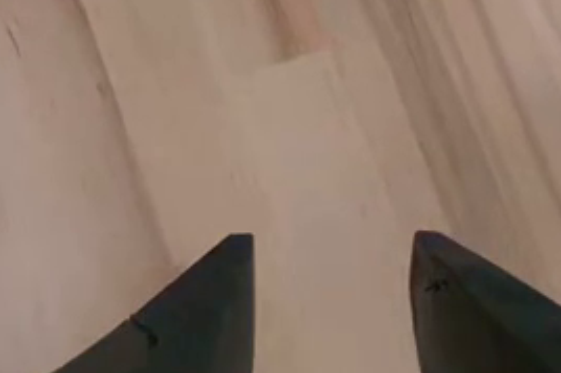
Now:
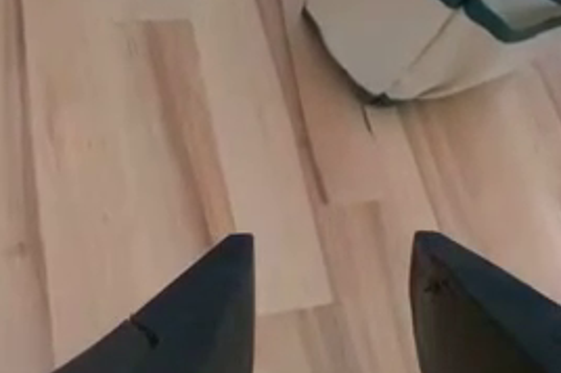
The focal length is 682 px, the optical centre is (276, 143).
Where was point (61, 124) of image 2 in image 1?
out of view
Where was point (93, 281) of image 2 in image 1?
out of view
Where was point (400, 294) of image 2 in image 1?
out of view
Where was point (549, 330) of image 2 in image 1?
on the gripper
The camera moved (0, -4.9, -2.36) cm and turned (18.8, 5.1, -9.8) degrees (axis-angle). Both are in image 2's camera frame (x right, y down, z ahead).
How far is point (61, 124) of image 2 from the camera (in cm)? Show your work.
Same point in image 1: out of view, so can't triangulate
Depth by eye ≈ 34.6 cm
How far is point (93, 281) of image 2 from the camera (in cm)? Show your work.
Same point in image 1: out of view, so can't triangulate
Depth by eye ≈ 31.4 cm
